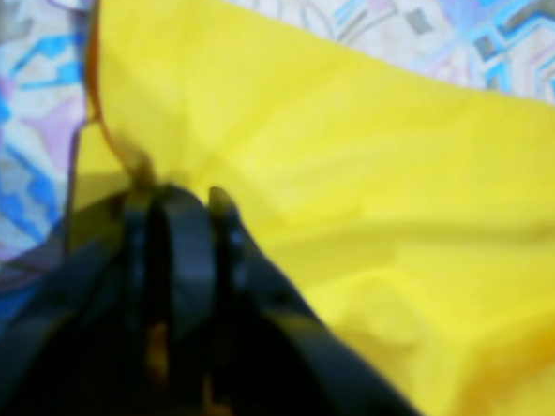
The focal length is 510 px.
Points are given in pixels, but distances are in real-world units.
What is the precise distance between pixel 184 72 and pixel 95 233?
0.042 metres

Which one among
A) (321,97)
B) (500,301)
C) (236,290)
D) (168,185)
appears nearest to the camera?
(236,290)

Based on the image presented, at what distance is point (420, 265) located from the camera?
0.487 feet

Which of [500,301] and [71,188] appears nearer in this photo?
[71,188]

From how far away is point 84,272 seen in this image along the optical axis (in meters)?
0.087

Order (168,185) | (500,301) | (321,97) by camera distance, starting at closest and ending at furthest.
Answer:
(168,185)
(321,97)
(500,301)

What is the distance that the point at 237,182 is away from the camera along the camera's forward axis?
0.122 meters

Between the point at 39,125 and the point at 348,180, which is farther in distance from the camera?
the point at 348,180

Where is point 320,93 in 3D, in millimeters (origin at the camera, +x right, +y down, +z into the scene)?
(9, -28, 133)

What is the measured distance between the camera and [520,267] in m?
0.168

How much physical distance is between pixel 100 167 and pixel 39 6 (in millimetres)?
38

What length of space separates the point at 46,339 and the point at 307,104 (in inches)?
3.38

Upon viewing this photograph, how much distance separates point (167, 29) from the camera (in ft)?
0.392

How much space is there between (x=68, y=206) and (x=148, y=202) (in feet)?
0.066

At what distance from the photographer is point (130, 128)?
0.368 ft

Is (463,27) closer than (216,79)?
No

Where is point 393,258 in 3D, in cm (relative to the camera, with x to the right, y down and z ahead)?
(3.0, 1.4, 14.4)

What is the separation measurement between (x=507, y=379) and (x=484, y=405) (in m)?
0.012

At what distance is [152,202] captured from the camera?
0.103 meters

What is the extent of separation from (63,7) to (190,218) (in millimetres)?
59

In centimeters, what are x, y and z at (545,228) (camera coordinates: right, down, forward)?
(8.0, 0.7, 17.4)

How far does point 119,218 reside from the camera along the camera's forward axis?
0.111m

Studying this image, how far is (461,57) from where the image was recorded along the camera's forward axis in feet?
0.556
